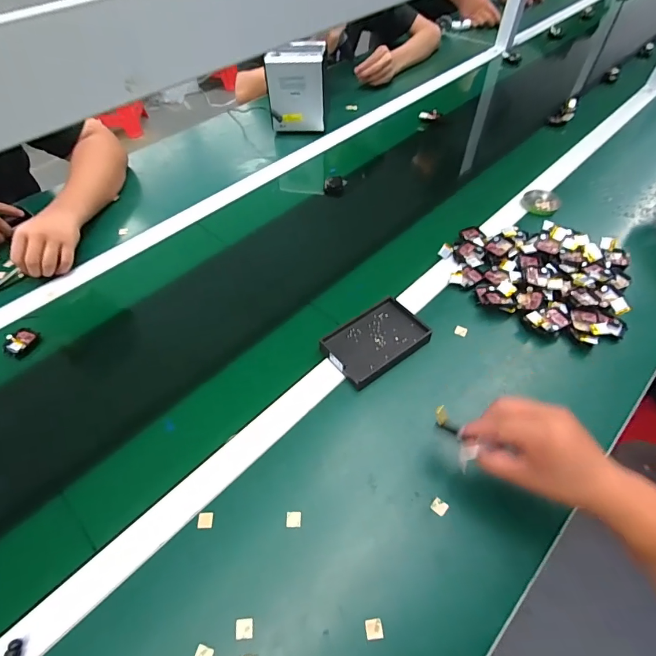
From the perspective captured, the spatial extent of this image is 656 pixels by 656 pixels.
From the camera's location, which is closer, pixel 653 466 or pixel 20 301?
pixel 20 301

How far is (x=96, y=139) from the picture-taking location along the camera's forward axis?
785mm

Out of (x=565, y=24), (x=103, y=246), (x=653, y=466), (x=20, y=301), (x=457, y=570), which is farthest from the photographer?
(x=565, y=24)

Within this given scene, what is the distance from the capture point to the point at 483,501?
0.41 metres

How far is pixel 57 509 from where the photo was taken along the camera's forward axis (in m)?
0.41

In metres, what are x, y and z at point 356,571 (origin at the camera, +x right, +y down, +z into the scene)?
(0.029, 0.252, 0.372)

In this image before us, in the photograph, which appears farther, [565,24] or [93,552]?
[565,24]

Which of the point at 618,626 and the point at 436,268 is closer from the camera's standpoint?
the point at 436,268

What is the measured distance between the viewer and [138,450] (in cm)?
45.9

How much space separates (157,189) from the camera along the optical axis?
0.88 meters

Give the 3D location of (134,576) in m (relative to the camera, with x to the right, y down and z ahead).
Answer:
(-0.198, 0.257, 0.365)

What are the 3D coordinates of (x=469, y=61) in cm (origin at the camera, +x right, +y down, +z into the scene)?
(43.1, -80.4, 124.9)

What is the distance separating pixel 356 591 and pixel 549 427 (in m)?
0.24

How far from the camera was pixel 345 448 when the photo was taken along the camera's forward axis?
18.08 inches

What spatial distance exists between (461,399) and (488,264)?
25.2 centimetres

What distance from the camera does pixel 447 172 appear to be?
1.58 m

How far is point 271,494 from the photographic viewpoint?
42.2cm

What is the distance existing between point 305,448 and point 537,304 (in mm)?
395

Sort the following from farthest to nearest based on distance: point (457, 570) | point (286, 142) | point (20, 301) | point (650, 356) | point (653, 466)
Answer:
point (653, 466) > point (286, 142) > point (20, 301) > point (650, 356) > point (457, 570)

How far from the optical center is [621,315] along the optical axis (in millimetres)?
573

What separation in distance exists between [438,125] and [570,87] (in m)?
1.07

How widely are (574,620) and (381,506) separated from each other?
0.78 meters

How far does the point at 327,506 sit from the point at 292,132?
86.4 cm
